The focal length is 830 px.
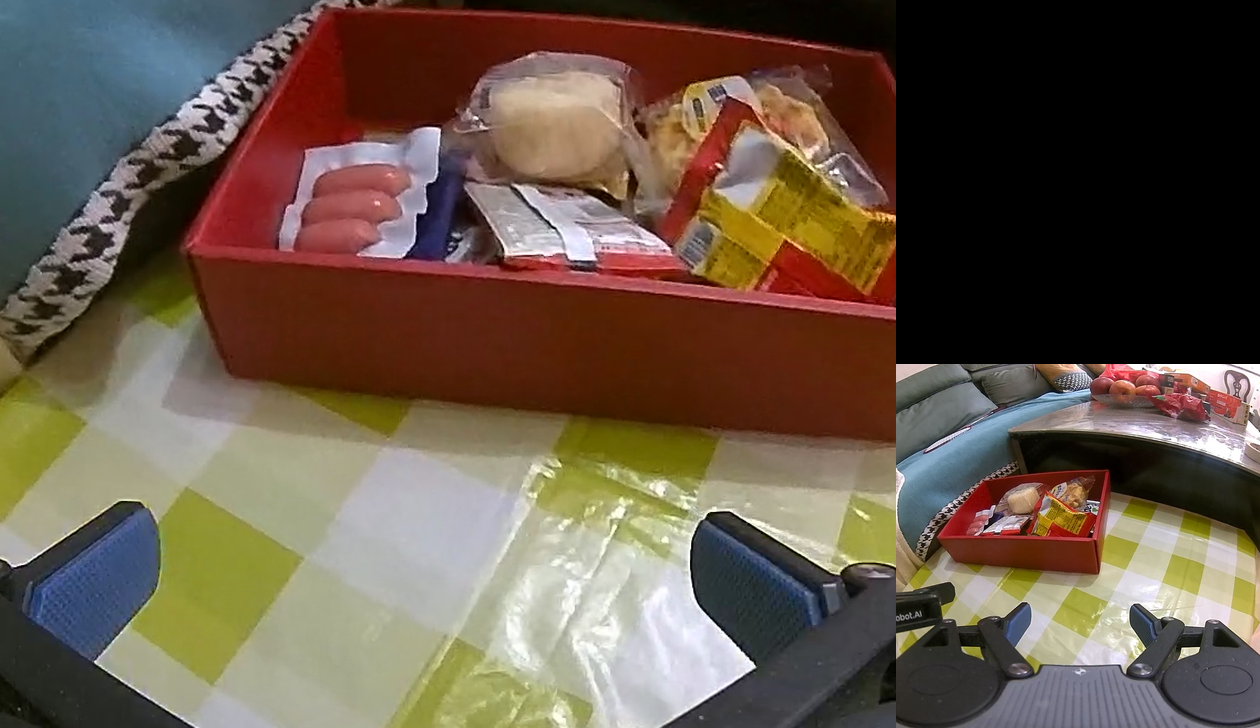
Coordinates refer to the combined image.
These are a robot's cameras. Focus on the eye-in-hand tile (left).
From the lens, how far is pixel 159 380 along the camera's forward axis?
1.064 ft

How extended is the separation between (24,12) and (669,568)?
12.07 inches

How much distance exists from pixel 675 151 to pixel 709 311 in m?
0.114

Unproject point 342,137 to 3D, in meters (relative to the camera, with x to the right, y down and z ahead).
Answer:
(-0.055, -0.117, 0.416)

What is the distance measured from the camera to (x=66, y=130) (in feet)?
0.882

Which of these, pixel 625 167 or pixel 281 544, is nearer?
pixel 281 544

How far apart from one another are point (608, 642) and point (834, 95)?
0.284 meters

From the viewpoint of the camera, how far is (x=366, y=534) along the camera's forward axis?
0.921ft

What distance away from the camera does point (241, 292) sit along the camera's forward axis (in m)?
0.282

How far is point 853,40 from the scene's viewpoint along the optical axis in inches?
14.66

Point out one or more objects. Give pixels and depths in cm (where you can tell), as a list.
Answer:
- red box (576, 342): 27.5 cm
- yellow-red packet (786, 222): 28.2 cm
- red-white sachet (568, 234): 27.4 cm
- clear-wrapped pale cake (555, 124)

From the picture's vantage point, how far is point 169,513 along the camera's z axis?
287mm

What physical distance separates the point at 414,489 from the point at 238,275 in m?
0.096

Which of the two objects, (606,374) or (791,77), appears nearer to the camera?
(606,374)

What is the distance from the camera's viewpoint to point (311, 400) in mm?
317

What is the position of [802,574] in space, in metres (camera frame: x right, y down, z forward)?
(0.049, 0.030, 0.105)

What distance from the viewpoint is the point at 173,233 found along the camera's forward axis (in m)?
0.364

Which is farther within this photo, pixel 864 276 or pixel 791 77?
pixel 791 77
